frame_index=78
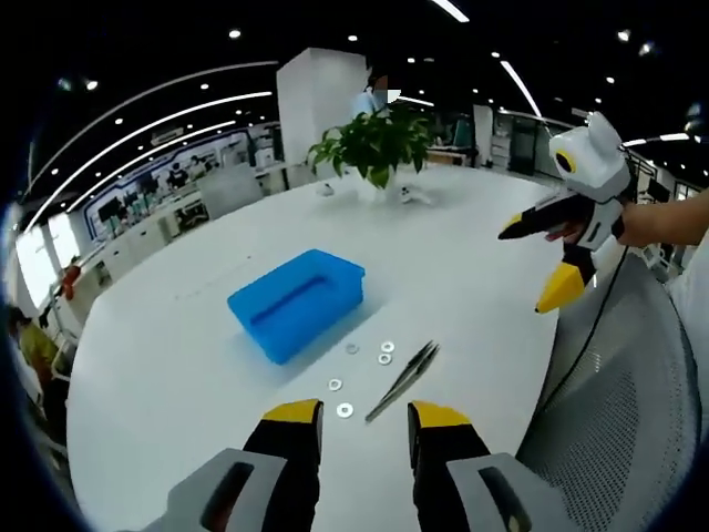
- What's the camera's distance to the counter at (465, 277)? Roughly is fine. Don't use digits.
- thirty-seven centimetres
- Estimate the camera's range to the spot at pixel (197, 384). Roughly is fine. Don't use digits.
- twenty-three centimetres
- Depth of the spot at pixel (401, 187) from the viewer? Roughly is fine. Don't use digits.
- seventy-four centimetres
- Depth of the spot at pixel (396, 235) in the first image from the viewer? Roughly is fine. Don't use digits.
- fifty-two centimetres
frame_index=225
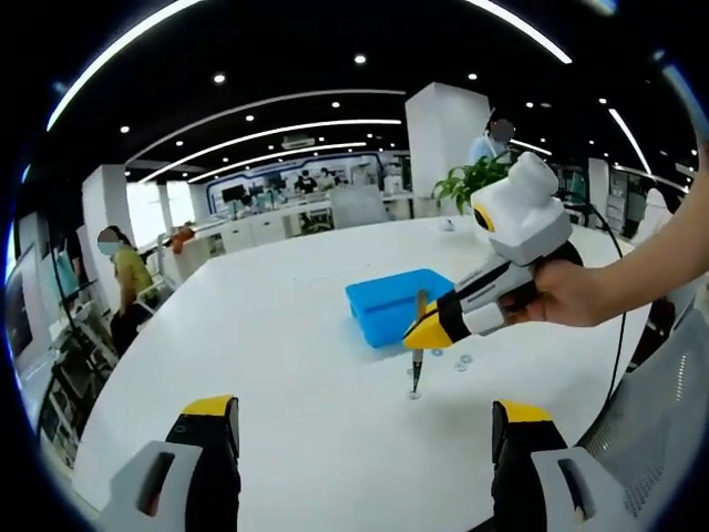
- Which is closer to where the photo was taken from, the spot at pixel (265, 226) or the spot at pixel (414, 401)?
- the spot at pixel (414, 401)
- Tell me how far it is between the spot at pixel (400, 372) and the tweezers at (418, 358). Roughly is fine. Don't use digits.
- seven centimetres
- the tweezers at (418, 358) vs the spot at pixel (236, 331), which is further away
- the spot at pixel (236, 331)
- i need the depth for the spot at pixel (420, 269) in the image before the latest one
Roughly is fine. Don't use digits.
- forty centimetres
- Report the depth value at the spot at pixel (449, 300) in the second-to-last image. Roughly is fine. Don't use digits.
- thirty-three centimetres
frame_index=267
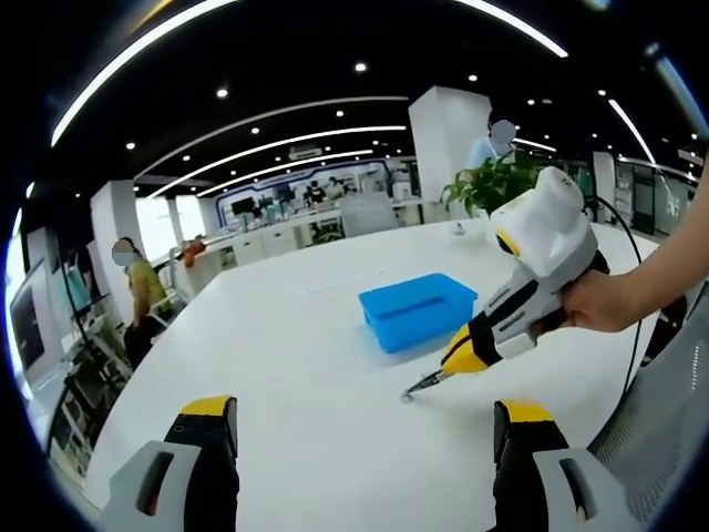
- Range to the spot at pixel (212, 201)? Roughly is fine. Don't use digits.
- four hundred ninety-nine centimetres
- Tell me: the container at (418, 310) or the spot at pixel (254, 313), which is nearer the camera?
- the container at (418, 310)
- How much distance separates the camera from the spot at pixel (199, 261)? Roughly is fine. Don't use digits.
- two hundred forty-four centimetres
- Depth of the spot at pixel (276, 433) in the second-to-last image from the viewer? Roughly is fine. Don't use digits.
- twenty-one centimetres
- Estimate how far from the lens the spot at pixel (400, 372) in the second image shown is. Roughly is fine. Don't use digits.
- twenty-eight centimetres
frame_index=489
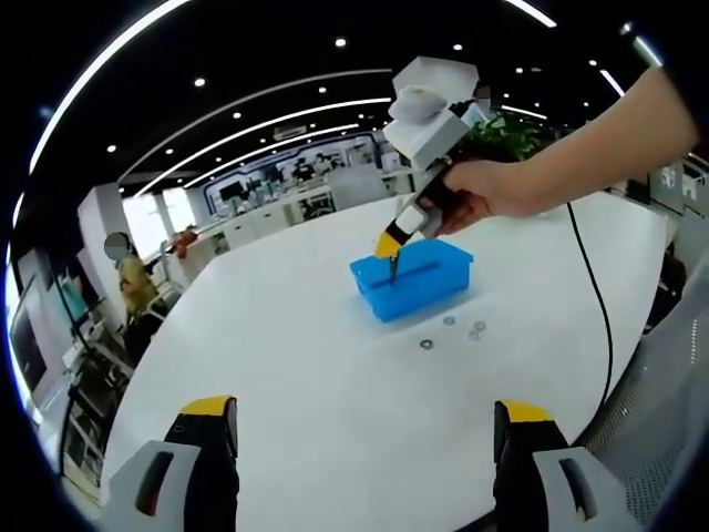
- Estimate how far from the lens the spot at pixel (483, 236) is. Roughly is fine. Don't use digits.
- fifty-one centimetres
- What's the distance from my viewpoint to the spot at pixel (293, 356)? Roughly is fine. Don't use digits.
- thirty-one centimetres
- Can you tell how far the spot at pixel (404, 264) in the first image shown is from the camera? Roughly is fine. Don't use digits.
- forty-two centimetres
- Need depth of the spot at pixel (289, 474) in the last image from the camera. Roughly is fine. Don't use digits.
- sixteen centimetres
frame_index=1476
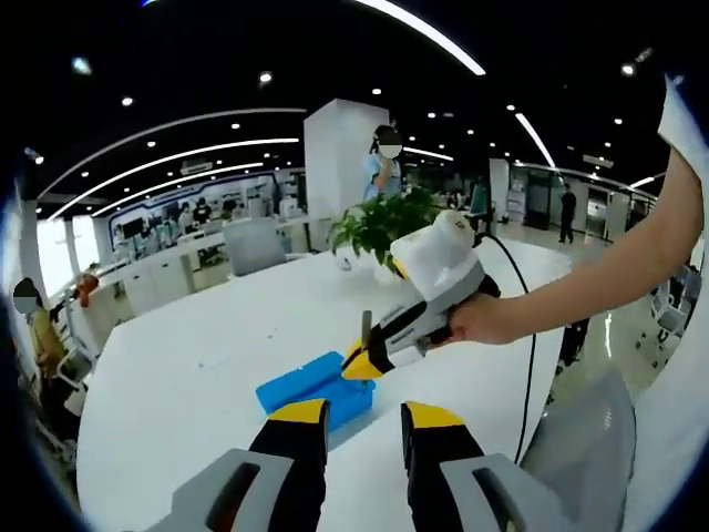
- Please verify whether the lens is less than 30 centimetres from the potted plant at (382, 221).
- no
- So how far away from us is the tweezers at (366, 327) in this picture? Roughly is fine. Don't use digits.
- twenty-seven centimetres
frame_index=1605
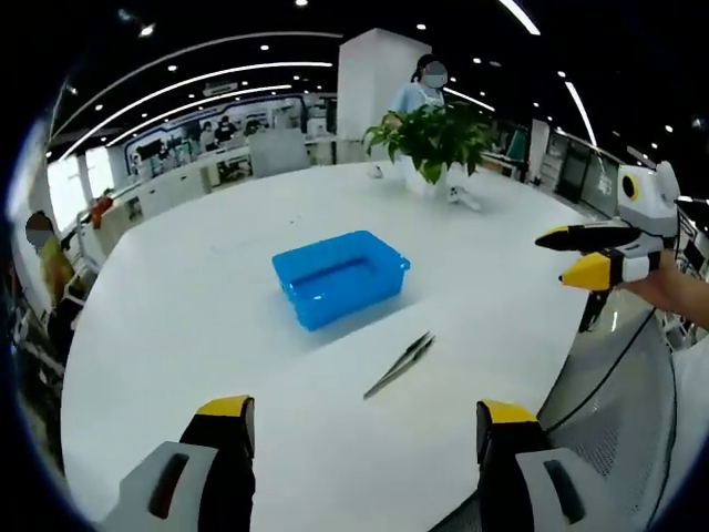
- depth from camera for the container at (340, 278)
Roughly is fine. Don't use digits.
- thirty-seven centimetres
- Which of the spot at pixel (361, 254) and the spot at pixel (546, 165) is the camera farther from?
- the spot at pixel (546, 165)
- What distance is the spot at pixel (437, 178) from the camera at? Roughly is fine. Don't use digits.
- sixty-two centimetres
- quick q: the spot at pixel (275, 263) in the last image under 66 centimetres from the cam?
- yes
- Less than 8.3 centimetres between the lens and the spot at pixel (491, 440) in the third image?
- no
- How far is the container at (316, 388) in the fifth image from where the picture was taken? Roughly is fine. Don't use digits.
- forty centimetres
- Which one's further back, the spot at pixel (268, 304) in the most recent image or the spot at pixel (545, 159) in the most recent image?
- the spot at pixel (545, 159) in the most recent image
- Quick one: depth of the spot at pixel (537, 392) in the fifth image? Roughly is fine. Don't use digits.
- thirty-three centimetres
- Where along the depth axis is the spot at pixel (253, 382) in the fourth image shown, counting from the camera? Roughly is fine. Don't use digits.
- twenty-seven centimetres
